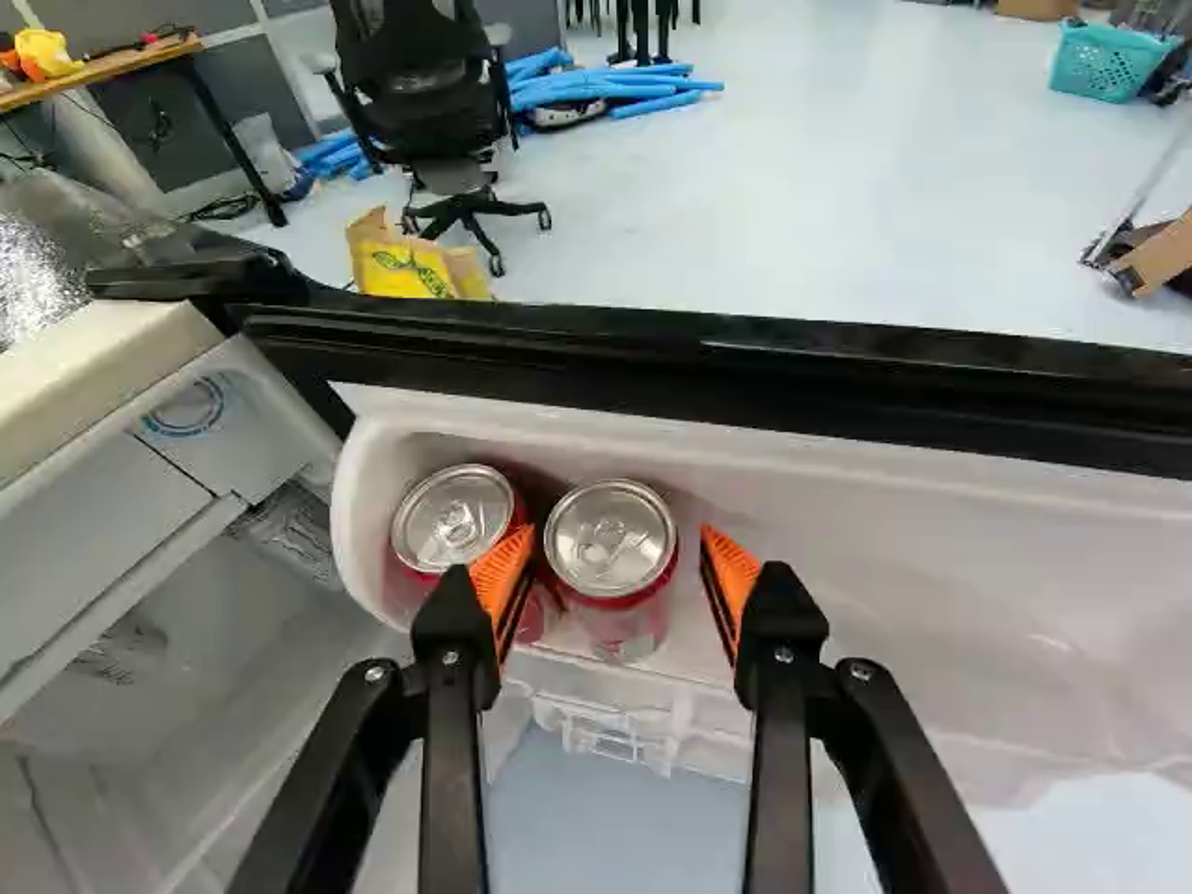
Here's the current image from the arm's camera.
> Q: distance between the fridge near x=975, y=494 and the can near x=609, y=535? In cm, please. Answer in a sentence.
As the crow flies, the fridge near x=975, y=494 to the can near x=609, y=535 is 13.1 centimeters.
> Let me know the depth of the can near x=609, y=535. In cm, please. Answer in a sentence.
The range from the camera to the can near x=609, y=535 is 18.0 centimeters.
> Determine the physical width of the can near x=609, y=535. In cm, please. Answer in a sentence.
To grasp the can near x=609, y=535, the gripper must open about 4.7 centimeters.
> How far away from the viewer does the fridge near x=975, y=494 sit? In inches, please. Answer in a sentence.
The fridge near x=975, y=494 has a depth from the camera of 6.0 inches.
